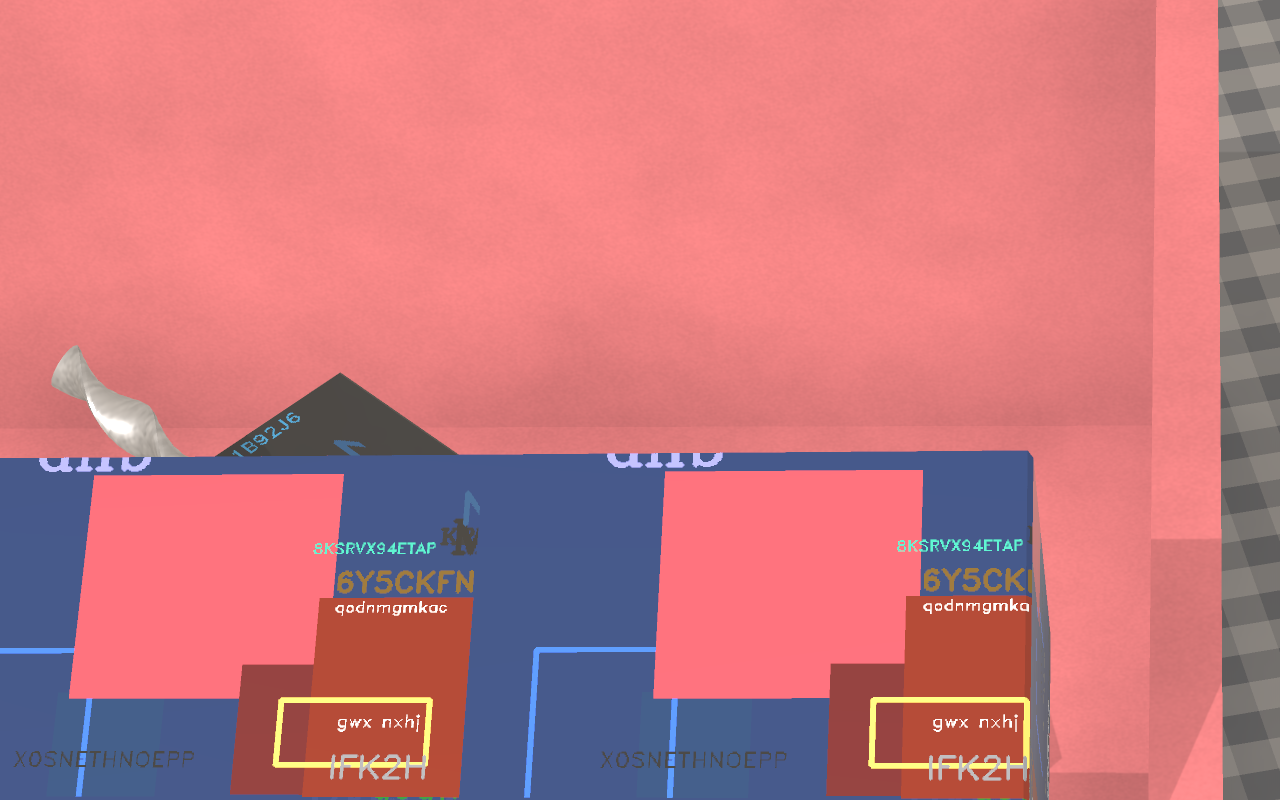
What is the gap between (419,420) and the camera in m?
0.88

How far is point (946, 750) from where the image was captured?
2.050ft

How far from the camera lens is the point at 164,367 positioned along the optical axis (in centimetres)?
88.0

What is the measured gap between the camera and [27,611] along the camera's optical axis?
651mm

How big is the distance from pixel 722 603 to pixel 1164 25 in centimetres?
17.8

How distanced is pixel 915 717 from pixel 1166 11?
0.19 m

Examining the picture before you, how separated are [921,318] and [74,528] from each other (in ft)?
0.79

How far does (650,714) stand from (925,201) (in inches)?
8.78

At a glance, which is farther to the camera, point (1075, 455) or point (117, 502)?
point (1075, 455)

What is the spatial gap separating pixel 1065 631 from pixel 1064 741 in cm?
2.7

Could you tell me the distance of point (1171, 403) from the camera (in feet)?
2.30

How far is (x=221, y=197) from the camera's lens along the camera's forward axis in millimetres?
849

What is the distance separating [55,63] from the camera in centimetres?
83.0

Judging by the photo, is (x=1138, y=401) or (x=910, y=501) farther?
(x=1138, y=401)

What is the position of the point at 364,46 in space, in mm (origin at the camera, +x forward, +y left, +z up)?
(821, 50, 64)

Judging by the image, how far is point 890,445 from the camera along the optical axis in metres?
0.87

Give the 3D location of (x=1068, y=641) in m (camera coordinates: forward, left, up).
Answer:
(0.827, -0.078, -0.044)

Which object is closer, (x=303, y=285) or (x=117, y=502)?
(x=117, y=502)

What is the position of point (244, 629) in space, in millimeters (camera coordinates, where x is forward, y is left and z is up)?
(646, 56, -33)

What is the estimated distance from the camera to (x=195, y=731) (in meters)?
0.64

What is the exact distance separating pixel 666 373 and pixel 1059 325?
0.08 meters
